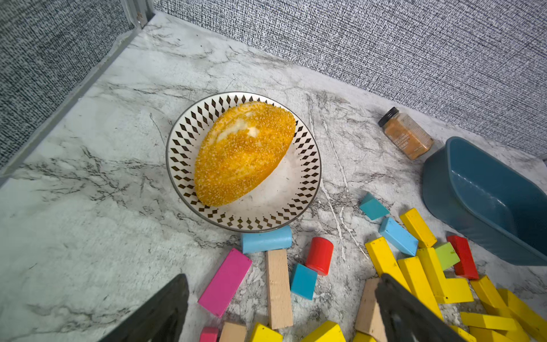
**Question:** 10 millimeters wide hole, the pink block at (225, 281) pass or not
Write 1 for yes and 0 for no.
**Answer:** 0

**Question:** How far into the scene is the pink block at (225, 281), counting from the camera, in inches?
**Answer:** 8.1

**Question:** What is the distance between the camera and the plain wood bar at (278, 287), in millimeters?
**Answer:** 217

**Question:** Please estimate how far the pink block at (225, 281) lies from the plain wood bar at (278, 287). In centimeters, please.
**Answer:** 5.9

